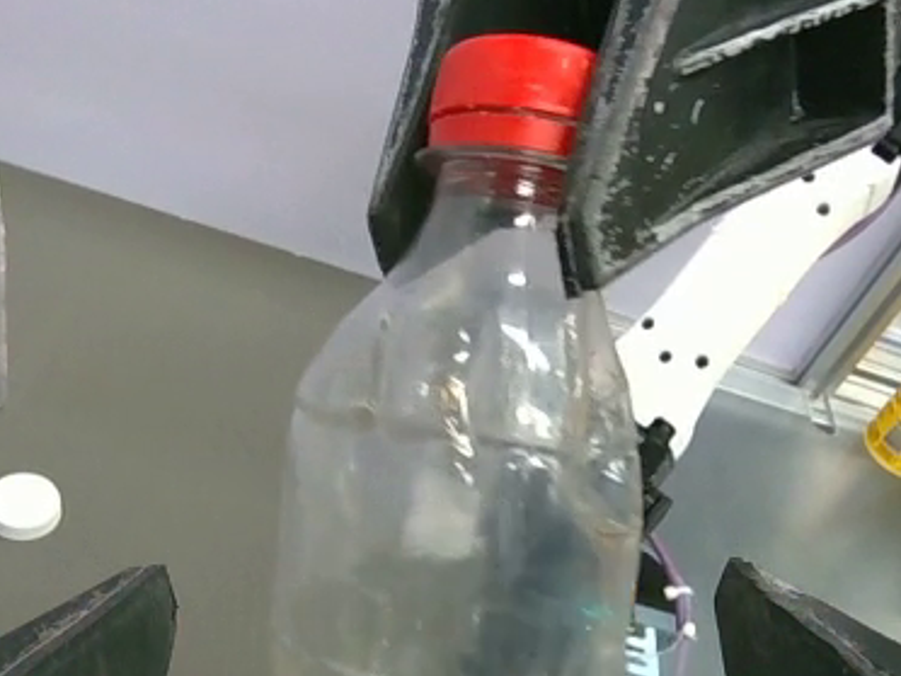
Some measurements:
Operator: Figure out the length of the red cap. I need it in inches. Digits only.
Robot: 0.9
